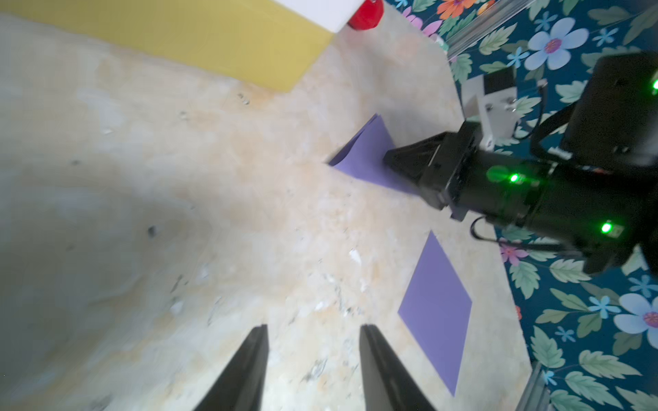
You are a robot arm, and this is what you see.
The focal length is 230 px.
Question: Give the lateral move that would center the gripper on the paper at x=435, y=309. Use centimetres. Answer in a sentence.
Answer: Relative to the jaws, the side-to-side position of the paper at x=435, y=309 is 15.9 cm to the right.

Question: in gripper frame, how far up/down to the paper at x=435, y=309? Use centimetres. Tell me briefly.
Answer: Go 17.1 cm down.

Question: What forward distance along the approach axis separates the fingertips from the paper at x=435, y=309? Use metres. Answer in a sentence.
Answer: Ignoring sideways offset, the paper at x=435, y=309 is ahead of the fingertips along the gripper's pointing direction by 0.158 m.

